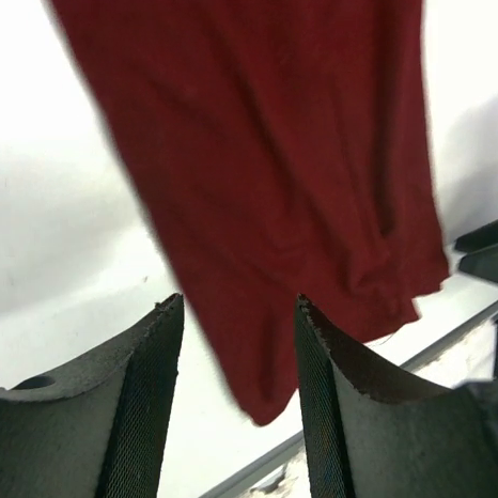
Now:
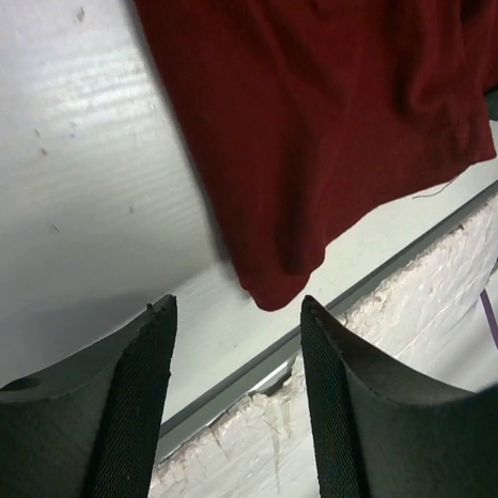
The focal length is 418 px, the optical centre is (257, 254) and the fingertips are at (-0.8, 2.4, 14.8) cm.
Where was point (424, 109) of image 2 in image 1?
[362, 292]
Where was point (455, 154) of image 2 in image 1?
[389, 318]
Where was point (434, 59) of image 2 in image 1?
[366, 260]
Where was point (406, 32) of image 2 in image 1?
[339, 251]
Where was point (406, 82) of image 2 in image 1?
[347, 277]
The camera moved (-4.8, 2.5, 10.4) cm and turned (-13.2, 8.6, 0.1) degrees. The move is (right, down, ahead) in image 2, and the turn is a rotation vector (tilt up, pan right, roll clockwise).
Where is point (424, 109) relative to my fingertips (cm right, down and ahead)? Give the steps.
Same point in image 1: (362, 292)
Lens distortion: small
With the camera's turn undone = (362, 292) rotated by (13.2, -8.6, -0.1) degrees = (297, 195)
Shift in x = 297 - 424 = -127 px
Pixels from centre = 297 - 257 = 40 px
Depth = (focal length * move right - pixels from centre * move ahead) / shift = (418 * (-4.8) - 40 * 10.4) / (-127) = (-2006.4 - 416) / (-127) = -2422.4 / (-127) = 19.1 cm
Right of the camera = (x - centre x) * depth / focal length = (424 - 257) * 19.1 / 418 = 7.6 cm
Down from the camera = (y - centre y) * depth / focal length = (109 - 254) * 19.1 / 418 = -6.6 cm
From the fingertips = (right, down, depth) - fingertips = (7.6, -6.6, 19.1) - (-0.8, 2.4, 14.8) = (8.4, -9.0, 4.3) cm
Between the fingers? no
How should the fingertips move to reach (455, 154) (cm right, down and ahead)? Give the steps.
Same point in image 1: (389, 318)
Lens distortion: small
With the camera's turn undone = (389, 318) rotated by (13.2, -8.6, -0.1) degrees = (322, 220)
Shift in x = 322 - 455 = -133 px
Pixels from centre = 322 - 257 = 65 px
Depth = (focal length * move right - pixels from centre * move ahead) / shift = (418 * (-4.8) - 65 * 10.4) / (-133) = (-2006.4 - 676) / (-133) = -2682.4 / (-133) = 20.2 cm
Right of the camera = (x - centre x) * depth / focal length = (455 - 257) * 20.2 / 418 = 9.6 cm
Down from the camera = (y - centre y) * depth / focal length = (154 - 254) * 20.2 / 418 = -4.8 cm
From the fingertips = (right, down, depth) - fingertips = (9.6, -4.8, 20.2) - (-0.8, 2.4, 14.8) = (10.4, -7.2, 5.4) cm
Between the fingers? no
